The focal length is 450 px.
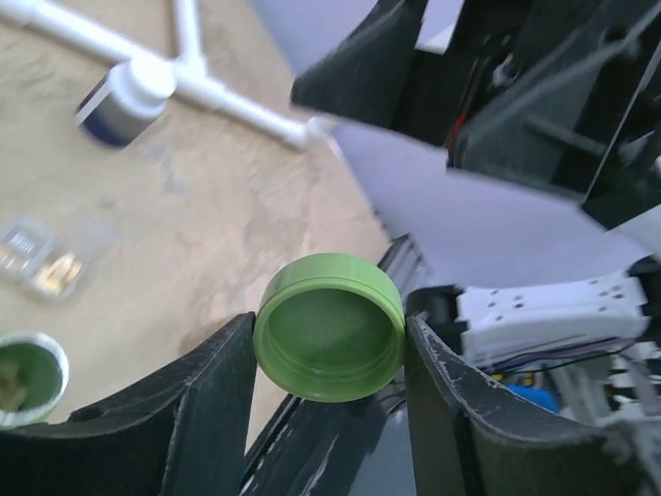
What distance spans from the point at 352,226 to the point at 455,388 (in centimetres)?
62.0

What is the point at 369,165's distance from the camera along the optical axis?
82.1cm

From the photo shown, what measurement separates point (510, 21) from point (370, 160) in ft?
1.974

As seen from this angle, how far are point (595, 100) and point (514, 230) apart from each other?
2.052 ft

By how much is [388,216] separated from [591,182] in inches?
26.43

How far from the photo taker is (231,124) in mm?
571

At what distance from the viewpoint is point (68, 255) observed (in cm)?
34.6

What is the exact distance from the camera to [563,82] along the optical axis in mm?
158

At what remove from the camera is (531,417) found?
0.221 ft

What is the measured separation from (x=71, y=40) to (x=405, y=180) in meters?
0.541

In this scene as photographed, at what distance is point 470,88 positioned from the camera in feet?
0.734

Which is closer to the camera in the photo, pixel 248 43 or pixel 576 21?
pixel 576 21

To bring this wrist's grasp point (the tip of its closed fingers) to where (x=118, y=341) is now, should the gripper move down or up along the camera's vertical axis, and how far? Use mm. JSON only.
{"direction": "down", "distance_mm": 50}

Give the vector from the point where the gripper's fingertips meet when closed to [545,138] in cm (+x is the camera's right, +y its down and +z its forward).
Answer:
(8.3, -6.8, 2.1)

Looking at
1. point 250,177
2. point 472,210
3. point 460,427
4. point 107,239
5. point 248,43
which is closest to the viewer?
point 460,427

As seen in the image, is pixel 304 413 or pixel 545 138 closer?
pixel 545 138

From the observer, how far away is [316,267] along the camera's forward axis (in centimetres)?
13.4

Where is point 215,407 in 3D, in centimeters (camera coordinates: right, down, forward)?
(-2.4, 3.3, 9.2)

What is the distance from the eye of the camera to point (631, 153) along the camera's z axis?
0.921 feet

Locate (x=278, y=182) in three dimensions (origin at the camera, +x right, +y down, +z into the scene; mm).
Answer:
(-69, -87, 599)

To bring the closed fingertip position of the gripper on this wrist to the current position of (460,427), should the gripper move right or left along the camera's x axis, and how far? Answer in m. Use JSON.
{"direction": "right", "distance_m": 0.019}

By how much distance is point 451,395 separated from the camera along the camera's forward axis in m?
0.082

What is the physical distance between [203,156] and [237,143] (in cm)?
6.3

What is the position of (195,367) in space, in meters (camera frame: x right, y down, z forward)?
(-0.029, 0.026, 0.098)

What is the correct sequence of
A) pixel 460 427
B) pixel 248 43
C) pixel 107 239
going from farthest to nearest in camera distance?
pixel 248 43 > pixel 107 239 > pixel 460 427

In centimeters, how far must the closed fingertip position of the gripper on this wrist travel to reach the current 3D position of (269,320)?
2.1

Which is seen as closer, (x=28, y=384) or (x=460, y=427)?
(x=460, y=427)
